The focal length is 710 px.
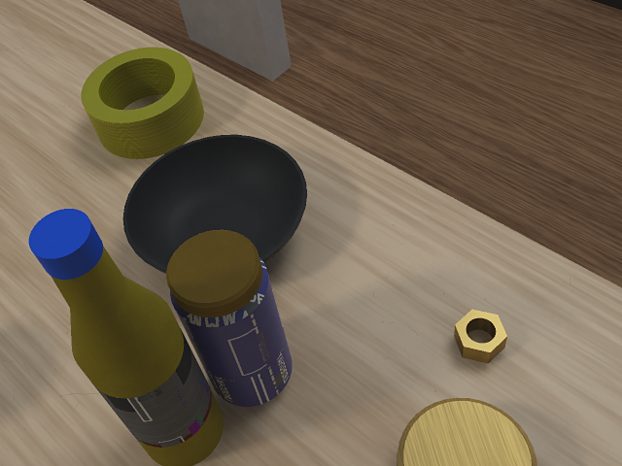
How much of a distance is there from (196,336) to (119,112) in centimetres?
30.6

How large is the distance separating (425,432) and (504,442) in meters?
0.049

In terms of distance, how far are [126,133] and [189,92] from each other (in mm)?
71

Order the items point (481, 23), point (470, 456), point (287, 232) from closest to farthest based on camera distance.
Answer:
point (470, 456), point (287, 232), point (481, 23)

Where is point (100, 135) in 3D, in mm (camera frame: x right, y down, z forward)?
(-205, -95, 684)

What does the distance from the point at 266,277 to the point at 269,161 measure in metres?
0.211

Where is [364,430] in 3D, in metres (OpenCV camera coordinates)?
(0.037, 0.138, 0.495)

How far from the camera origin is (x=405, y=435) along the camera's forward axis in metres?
0.455

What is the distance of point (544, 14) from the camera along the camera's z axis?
6.087 ft

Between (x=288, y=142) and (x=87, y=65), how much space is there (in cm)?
27.4

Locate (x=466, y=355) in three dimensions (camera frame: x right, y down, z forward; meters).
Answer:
(0.112, 0.089, 0.517)

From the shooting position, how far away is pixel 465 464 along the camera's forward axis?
17.27 inches

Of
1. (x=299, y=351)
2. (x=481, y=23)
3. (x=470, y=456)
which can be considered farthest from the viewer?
(x=481, y=23)

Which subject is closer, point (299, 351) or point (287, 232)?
point (299, 351)

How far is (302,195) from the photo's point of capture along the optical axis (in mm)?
584

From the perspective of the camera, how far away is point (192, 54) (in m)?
1.921

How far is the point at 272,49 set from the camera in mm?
1747

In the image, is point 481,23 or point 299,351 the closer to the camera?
point 299,351

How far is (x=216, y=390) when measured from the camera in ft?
1.679

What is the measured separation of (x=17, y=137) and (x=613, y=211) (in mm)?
1165

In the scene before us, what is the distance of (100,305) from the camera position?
0.354m

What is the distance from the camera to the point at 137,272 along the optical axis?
60.2 cm
